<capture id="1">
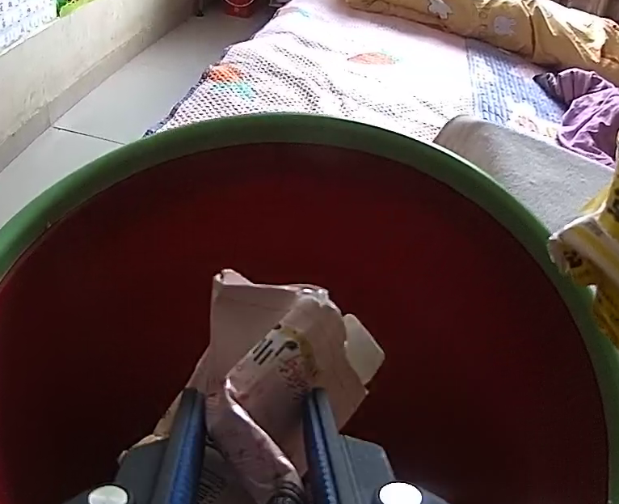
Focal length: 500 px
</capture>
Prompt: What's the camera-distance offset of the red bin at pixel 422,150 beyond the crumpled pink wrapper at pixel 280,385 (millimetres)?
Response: 103 mm.

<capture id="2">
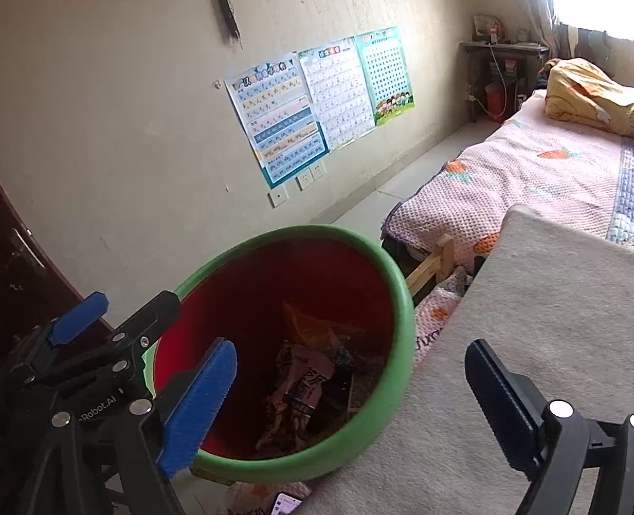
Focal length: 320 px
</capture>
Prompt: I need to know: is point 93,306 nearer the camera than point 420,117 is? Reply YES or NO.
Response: YES.

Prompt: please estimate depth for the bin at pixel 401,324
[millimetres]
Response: 207 mm.

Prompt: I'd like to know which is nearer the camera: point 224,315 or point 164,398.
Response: Point 164,398.

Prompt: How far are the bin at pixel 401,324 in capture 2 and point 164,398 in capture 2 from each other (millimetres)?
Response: 166 mm.

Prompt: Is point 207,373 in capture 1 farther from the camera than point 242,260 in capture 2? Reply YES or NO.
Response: NO.

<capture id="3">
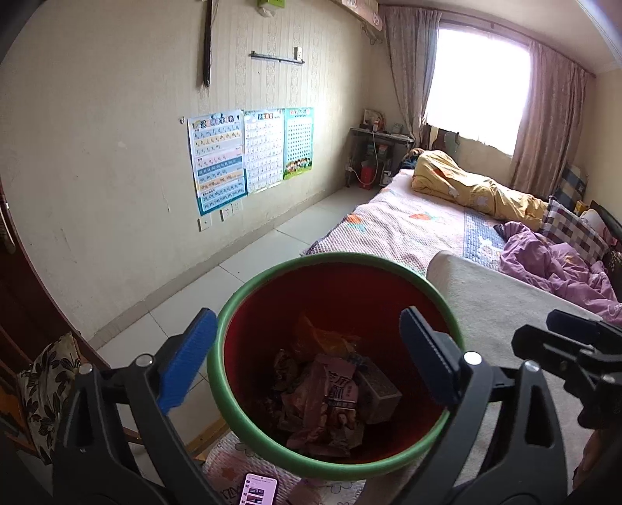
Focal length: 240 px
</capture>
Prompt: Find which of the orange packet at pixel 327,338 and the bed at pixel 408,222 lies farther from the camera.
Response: The bed.

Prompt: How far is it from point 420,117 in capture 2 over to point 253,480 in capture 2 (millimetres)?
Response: 2182 mm.

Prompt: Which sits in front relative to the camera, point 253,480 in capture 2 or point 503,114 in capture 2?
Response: Point 253,480 in capture 2.

